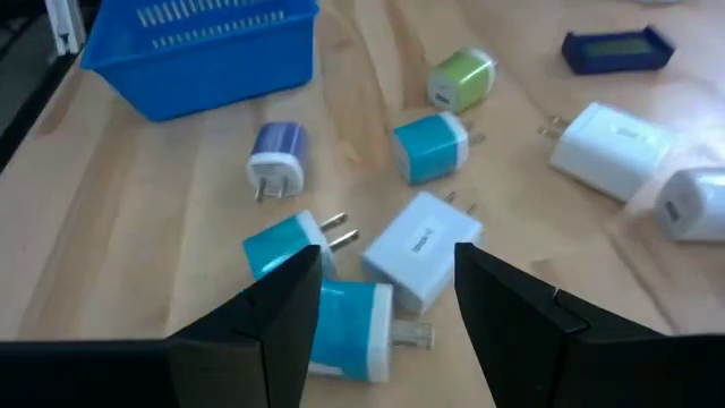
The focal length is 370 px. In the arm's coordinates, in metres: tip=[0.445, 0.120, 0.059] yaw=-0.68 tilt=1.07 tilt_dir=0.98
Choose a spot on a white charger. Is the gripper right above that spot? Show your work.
White charger: at (421, 252)
Spot straight below the gripper: (408, 345)
Gap right in the picture ≈ 0.010 m
Gap up in the picture ≈ 0.032 m
Picture right, in the arm's axes = (cos(yaw), sin(yaw)) = (cos(-0.68), sin(-0.68)) = (0.778, -0.629)
Picture up, in the arm's axes = (-sin(yaw), cos(yaw)) = (0.629, 0.778)
Move = gap right * picture right + gap up * picture up = 0.010 * (0.778, -0.629) + 0.032 * (0.629, 0.778) = (0.028, 0.019) m
New position = tip + move = (0.445, 0.120) + (0.028, 0.019) = (0.473, 0.139) m
Distance to move = sqrt(0.028^2 + 0.019^2) = 0.034 m
Lined up (within 0.02 m)? 0.034 >= 0.02, so no
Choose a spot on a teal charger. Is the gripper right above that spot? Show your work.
Teal charger: at (354, 329)
Spot straight below the gripper: (408, 345)
Gap right in the picture ≈ -0.019 m
Gap up in the picture ≈ -0.004 m
Picture right, in the arm's axes = (cos(yaw), sin(yaw)) = (cos(-0.68), sin(-0.68)) = (0.778, -0.629)
Picture up, in the arm's axes = (-sin(yaw), cos(yaw)) = (0.629, 0.778)
Move = gap right * picture right + gap up * picture up = -0.019 * (0.778, -0.629) + (-0.004) * (0.629, 0.778) = (-0.017, 0.009) m
New position = tip + move = (0.445, 0.120) + (-0.017, 0.009) = (0.428, 0.129) m
Distance to move = sqrt((-0.017)^2 + 0.009^2) = 0.019 m
Lined up (within 0.02 m)? 0.019 < 0.02, so yes
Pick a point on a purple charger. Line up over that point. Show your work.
Purple charger: at (278, 156)
Spot straight below the gripper: (408, 345)
Gap right in the picture ≈ -0.060 m
Gap up in the picture ≈ 0.090 m
Picture right, in the arm's axes = (cos(yaw), sin(yaw)) = (cos(-0.68), sin(-0.68)) = (0.778, -0.629)
Picture up, in the arm's axes = (-sin(yaw), cos(yaw)) = (0.629, 0.778)
Move = gap right * picture right + gap up * picture up = -0.060 * (0.778, -0.629) + 0.090 * (0.629, 0.778) = (0.010, 0.108) m
New position = tip + move = (0.445, 0.120) + (0.010, 0.108) = (0.455, 0.228) m
Distance to move = sqrt(0.010^2 + 0.108^2) = 0.108 m
Lined up before the move (within 0.02 m)? 0.108 >= 0.02, so no
